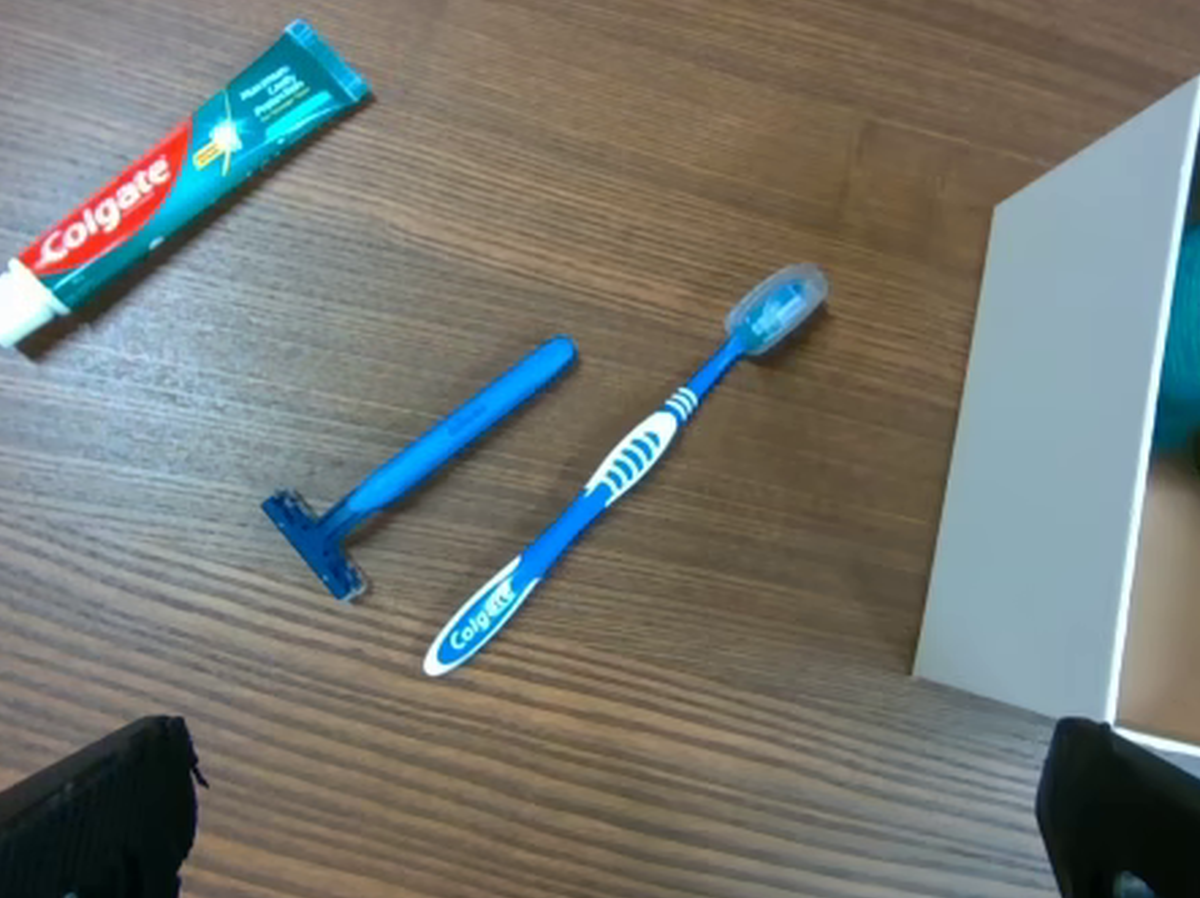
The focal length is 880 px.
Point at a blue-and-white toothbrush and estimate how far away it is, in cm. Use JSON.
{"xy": [788, 297], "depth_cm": 30.4}
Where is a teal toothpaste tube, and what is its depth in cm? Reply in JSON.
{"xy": [300, 85], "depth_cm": 29.5}
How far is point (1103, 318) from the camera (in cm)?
25.5
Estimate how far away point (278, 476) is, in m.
0.289
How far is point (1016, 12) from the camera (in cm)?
35.6
